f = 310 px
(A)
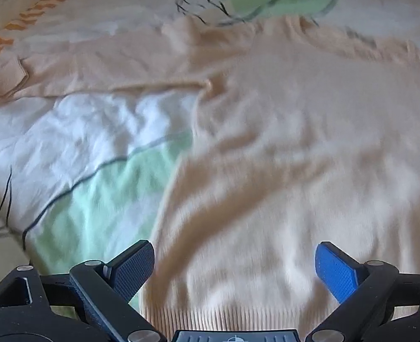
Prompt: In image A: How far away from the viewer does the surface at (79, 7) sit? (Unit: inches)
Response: 18.1 inches

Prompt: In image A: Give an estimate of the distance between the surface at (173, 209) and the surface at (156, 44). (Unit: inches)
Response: 9.7 inches

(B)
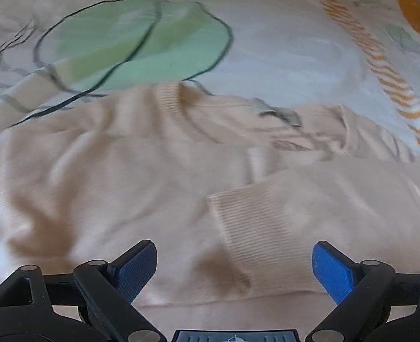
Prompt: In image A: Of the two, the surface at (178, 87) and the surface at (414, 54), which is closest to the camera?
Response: The surface at (178, 87)

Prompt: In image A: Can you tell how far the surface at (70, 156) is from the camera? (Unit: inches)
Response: 10.7 inches

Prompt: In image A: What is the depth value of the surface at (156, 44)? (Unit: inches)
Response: 14.9 inches

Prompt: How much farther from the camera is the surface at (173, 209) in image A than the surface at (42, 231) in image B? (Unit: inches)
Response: 2.9 inches

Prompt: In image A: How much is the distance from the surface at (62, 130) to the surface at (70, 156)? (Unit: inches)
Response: 1.5 inches

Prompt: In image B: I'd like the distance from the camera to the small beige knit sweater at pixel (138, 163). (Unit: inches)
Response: 8.1 inches

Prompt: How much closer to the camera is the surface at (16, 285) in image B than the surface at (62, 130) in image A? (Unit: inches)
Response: 8.3 inches

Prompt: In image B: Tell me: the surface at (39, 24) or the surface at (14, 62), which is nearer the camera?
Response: The surface at (14, 62)

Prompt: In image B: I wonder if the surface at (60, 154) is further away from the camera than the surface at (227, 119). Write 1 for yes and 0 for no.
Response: 0

